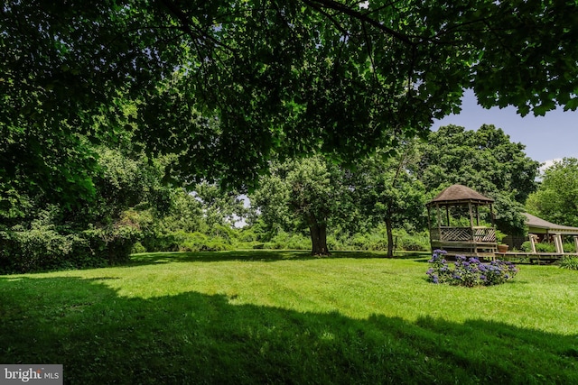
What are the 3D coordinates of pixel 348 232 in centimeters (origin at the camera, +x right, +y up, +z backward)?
(831, -558, -4016)

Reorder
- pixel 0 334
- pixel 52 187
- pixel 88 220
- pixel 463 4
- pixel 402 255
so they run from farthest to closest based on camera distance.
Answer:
1. pixel 402 255
2. pixel 88 220
3. pixel 52 187
4. pixel 0 334
5. pixel 463 4

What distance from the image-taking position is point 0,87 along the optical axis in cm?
545

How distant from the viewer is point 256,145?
5723 mm

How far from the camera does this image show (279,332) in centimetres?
562

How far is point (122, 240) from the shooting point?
770 inches

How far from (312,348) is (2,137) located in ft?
25.7

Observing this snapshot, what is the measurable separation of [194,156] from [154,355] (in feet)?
11.5

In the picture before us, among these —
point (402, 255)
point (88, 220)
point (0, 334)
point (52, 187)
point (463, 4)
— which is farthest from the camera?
point (402, 255)

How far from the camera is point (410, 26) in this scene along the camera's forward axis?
4.29 metres

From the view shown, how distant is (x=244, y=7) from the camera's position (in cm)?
589

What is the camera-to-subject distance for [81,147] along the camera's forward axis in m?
7.31

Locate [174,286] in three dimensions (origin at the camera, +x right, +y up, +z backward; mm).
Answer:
(-4308, -3542, -10781)

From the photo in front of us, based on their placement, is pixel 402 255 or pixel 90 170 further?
pixel 402 255

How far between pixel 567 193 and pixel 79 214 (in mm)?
46674

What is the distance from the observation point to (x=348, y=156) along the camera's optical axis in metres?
5.63

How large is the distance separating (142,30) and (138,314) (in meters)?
6.31

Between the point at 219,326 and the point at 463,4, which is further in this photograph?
the point at 219,326

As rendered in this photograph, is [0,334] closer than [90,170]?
Yes

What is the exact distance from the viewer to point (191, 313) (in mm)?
6938

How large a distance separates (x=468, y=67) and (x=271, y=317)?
6.27 m

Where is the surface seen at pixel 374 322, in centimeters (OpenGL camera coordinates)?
(186, -284, -624)

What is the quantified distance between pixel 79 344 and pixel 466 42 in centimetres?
757
